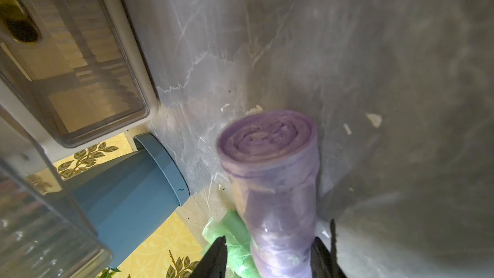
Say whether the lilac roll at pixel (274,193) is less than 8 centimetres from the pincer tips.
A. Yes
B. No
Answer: A
